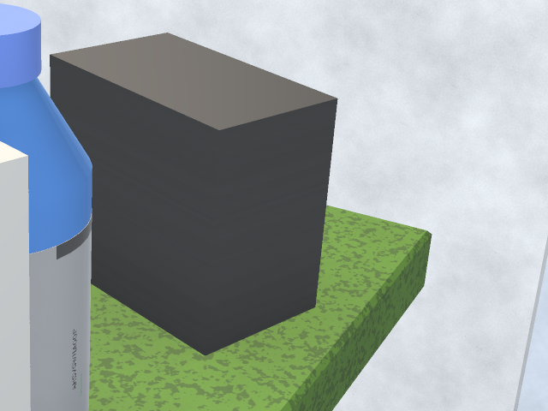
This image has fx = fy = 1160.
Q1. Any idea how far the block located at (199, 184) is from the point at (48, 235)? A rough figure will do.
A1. Close to 0.09 m.

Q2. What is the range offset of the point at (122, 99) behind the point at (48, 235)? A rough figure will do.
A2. Just about 0.10 m.

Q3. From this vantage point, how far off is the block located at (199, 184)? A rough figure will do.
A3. About 0.37 m.

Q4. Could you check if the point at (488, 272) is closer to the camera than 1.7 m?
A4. Yes

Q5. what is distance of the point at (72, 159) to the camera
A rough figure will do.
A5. It's roughly 0.29 m from the lens.

